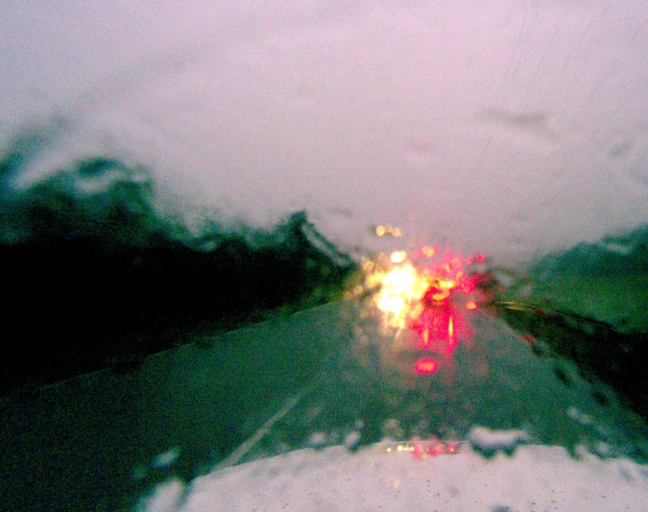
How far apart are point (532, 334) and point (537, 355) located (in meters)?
2.58

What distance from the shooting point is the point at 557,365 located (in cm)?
658

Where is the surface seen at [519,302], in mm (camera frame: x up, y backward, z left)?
(-1649, -14891, -6995)

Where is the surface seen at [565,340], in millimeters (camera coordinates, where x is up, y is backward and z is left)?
(-1725, -8336, -4946)

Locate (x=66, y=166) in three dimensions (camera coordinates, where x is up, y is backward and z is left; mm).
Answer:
(2901, -17311, 8270)

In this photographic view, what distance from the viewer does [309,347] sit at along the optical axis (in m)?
9.56

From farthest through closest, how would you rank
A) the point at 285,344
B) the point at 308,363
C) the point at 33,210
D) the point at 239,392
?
the point at 33,210
the point at 285,344
the point at 308,363
the point at 239,392

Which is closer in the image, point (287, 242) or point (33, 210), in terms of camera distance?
point (33, 210)

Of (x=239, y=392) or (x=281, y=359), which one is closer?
(x=239, y=392)

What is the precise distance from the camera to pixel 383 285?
55.2 m

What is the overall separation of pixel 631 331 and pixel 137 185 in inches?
446

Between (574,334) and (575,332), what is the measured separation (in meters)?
0.12

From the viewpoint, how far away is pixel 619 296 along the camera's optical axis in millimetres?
5777

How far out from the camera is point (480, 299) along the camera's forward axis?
22.2m

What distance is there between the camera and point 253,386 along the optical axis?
6.59 metres

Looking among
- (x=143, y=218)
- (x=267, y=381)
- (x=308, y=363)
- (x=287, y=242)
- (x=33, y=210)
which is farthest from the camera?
(x=287, y=242)

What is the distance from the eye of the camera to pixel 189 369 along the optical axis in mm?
8369

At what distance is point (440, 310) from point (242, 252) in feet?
39.9

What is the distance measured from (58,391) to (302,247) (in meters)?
31.9

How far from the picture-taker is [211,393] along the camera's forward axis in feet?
21.1

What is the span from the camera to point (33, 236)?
14.1m

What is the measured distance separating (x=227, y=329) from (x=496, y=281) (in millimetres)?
33547

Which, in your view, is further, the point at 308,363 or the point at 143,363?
the point at 143,363
